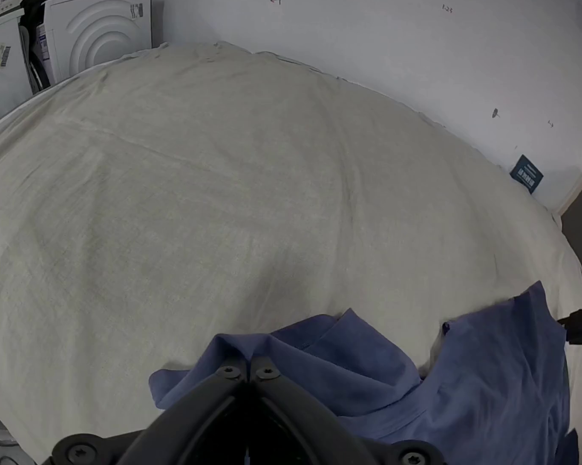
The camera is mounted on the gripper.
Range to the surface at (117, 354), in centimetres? about 12.1 centimetres
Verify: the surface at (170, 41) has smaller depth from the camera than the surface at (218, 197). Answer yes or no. no
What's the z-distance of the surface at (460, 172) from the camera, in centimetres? about 47.1 centimetres
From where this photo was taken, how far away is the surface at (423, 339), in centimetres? about 18.9 centimetres
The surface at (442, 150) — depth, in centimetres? about 53.0 centimetres
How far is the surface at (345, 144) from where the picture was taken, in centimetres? about 36.2 centimetres
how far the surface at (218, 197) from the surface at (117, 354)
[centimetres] about 16.8 centimetres
